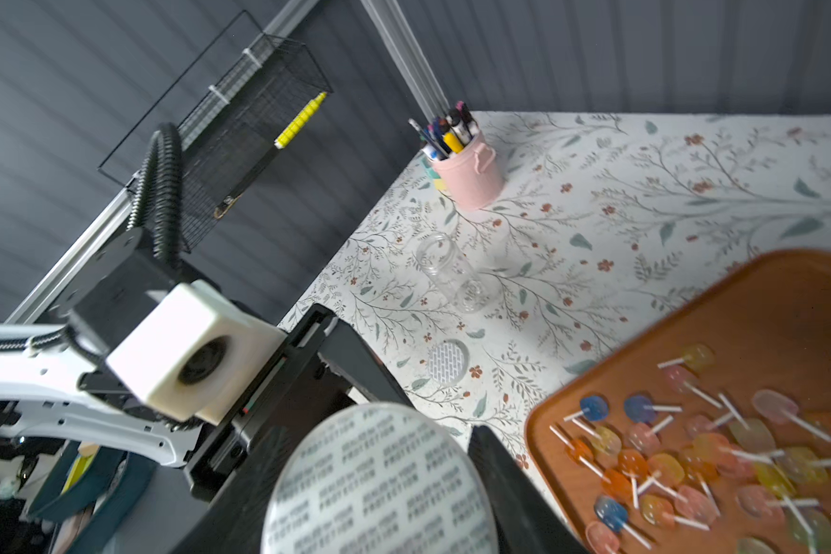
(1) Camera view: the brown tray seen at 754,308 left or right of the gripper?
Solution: right
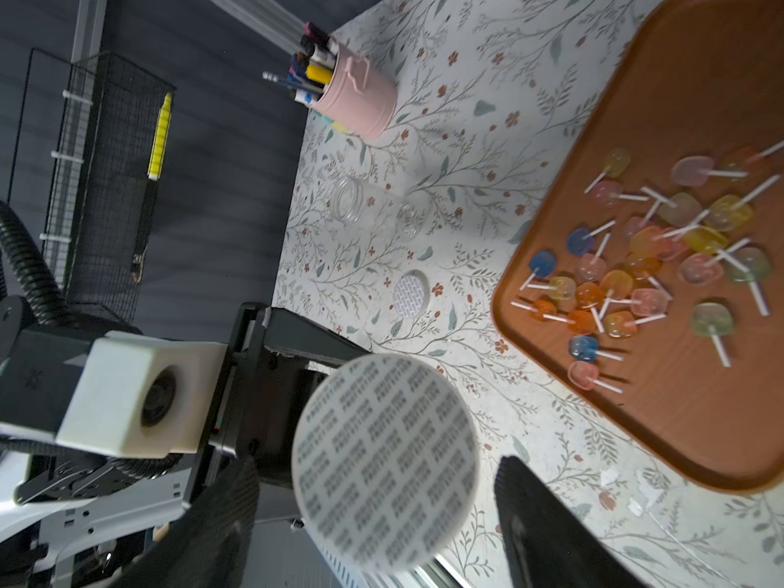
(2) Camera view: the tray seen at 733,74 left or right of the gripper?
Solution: right
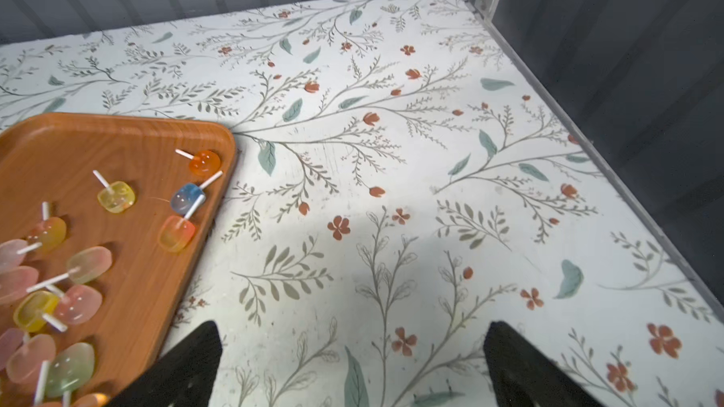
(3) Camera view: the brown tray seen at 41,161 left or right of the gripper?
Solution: left
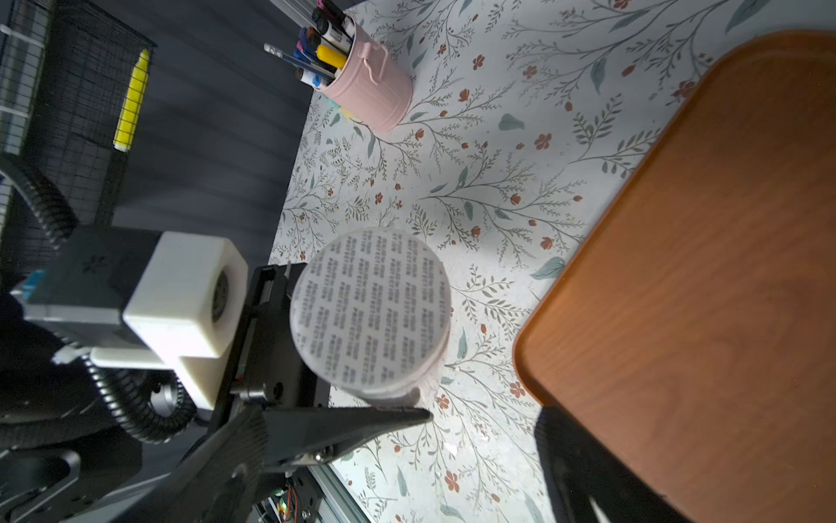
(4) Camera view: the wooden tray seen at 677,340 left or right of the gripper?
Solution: right
